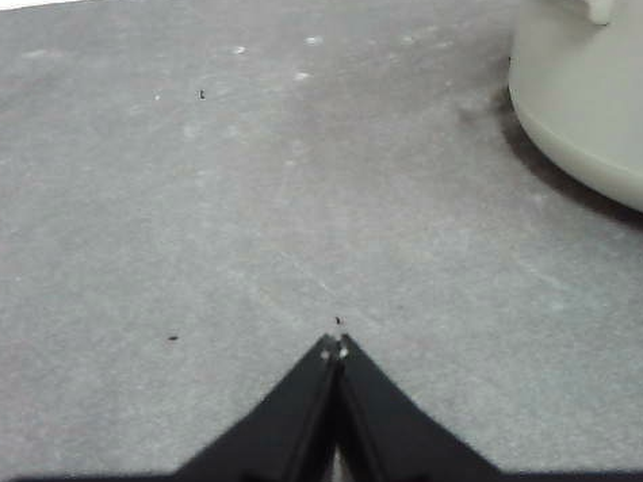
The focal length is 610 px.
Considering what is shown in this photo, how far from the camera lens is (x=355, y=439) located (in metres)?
0.096

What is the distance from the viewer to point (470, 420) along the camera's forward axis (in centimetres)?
22.7

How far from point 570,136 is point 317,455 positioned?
0.245 meters

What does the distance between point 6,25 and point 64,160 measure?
0.334m

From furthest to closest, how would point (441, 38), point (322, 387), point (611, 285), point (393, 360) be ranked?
1. point (441, 38)
2. point (611, 285)
3. point (393, 360)
4. point (322, 387)

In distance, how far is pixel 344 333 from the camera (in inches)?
10.47

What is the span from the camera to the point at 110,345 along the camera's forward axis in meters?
0.275

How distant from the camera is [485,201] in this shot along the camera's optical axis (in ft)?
1.083

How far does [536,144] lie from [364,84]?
15.9cm

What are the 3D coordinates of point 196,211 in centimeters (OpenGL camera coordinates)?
(-7.0, 1.6, -34.8)

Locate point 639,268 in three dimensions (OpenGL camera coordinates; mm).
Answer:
(145, -13, -279)

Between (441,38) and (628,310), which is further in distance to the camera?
(441,38)

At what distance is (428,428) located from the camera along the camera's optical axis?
90 mm

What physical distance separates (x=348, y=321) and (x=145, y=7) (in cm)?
50.9

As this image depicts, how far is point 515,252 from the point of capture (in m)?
0.297

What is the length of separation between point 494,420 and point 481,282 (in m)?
0.074

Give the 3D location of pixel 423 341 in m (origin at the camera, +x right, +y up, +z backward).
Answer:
(0.043, -0.043, -0.259)

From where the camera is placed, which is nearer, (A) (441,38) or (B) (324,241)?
(B) (324,241)

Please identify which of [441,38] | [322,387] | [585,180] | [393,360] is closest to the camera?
[322,387]

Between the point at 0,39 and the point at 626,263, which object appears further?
the point at 0,39

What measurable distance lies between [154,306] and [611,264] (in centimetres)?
21.3

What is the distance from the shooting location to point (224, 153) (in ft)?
1.298

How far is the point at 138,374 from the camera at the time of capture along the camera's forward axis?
0.855ft
